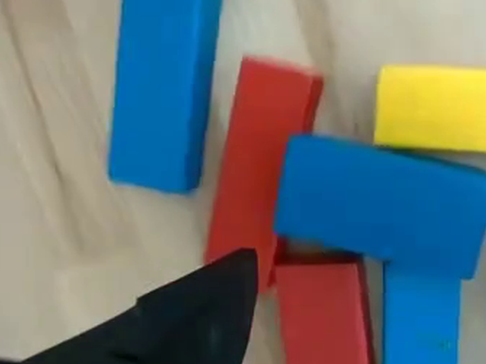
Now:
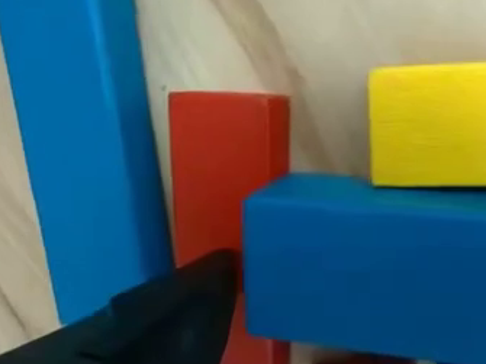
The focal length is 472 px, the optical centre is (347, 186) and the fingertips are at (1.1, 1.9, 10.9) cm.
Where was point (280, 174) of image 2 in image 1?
[309, 127]
